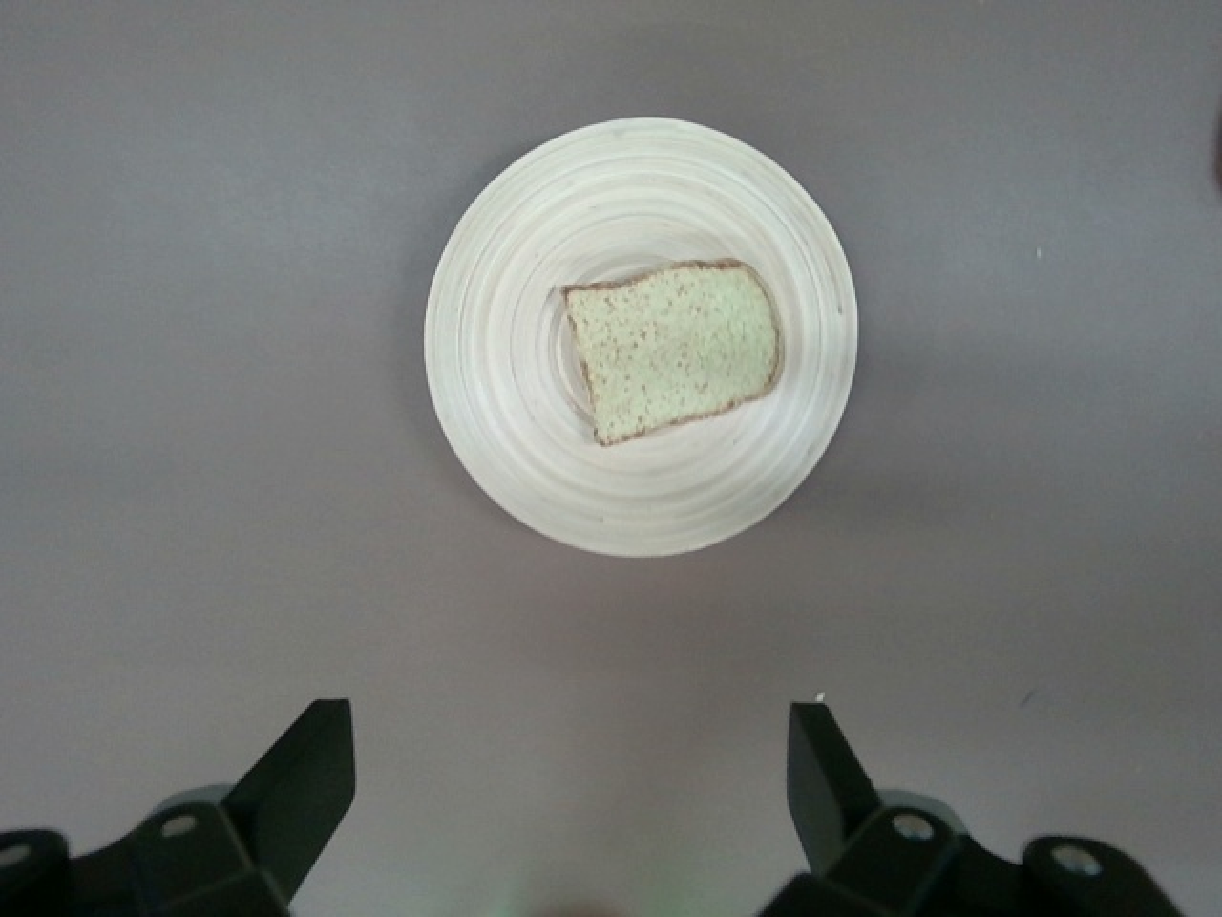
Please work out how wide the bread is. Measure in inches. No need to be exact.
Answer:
6 inches.
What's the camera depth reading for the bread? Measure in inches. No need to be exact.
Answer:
21 inches.
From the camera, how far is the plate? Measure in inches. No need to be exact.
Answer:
21 inches.
